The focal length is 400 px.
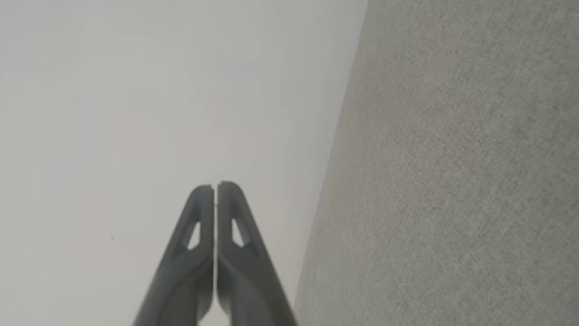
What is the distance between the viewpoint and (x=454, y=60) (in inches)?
9.35

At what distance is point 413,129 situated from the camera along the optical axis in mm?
281

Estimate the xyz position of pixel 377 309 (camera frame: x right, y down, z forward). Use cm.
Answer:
(6.5, 11.1, 33.5)

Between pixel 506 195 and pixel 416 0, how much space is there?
14.8cm

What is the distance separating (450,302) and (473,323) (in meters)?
0.019

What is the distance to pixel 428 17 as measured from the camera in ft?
0.873

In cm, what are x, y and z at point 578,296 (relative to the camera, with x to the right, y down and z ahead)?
(10.4, 4.8, 17.1)

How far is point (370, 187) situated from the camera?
1.142ft

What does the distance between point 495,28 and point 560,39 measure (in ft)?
0.127

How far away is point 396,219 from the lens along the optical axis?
0.993 ft

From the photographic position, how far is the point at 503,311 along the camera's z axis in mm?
207

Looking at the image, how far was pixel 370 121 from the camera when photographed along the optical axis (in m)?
0.353

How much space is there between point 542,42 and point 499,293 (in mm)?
112

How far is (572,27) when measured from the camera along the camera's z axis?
166 mm

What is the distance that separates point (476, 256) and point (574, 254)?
2.16 inches

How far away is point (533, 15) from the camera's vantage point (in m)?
0.184

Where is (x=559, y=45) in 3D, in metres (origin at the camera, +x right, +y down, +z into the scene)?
(0.103, -0.046, 0.172)
